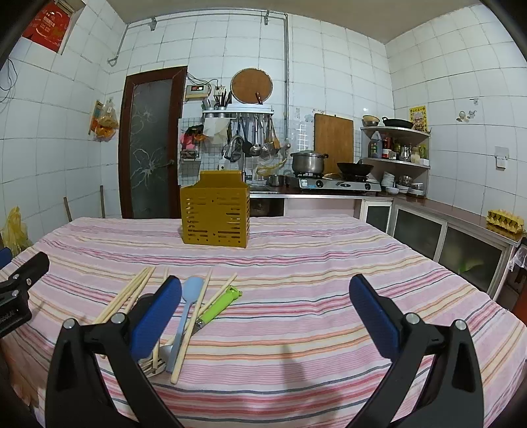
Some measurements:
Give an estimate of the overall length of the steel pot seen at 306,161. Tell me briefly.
close to 231 mm
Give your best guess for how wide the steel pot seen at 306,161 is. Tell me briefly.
It's about 163 mm across.
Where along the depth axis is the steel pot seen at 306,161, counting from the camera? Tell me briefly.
Its depth is about 1392 mm.
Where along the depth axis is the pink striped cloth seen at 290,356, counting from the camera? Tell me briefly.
Around 166 mm.
